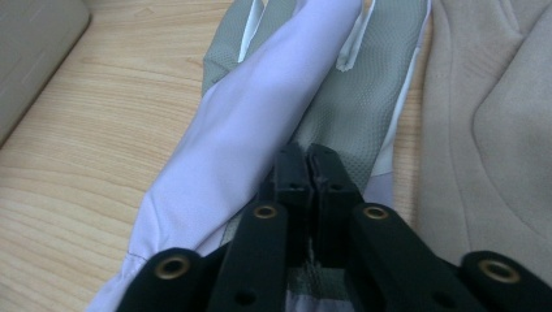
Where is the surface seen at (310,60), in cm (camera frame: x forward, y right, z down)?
(11.2, 1.4, -3.8)

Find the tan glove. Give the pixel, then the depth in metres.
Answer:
(494, 117), 0.116 metres

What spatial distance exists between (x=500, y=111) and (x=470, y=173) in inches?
1.10

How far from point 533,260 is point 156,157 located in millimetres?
178

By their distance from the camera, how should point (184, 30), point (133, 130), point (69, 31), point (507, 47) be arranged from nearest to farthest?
1. point (507, 47)
2. point (133, 130)
3. point (184, 30)
4. point (69, 31)

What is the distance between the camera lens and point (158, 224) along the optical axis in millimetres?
100

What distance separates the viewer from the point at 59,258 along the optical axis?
0.508 ft

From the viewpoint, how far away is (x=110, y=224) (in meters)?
0.156

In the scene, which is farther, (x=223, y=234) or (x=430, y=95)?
(x=430, y=95)

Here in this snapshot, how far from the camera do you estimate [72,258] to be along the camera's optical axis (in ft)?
0.500

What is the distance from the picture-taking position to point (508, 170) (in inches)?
4.40

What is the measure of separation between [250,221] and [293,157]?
31 millimetres

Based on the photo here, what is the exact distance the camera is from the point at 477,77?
125 mm

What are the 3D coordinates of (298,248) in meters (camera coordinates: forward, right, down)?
(0.079, 0.006, 0.026)

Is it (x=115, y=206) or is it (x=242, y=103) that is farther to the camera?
(x=115, y=206)

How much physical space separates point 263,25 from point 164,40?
0.097 meters

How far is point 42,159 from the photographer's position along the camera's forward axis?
0.198 metres

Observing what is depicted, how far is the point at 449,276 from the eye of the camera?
5.1 centimetres
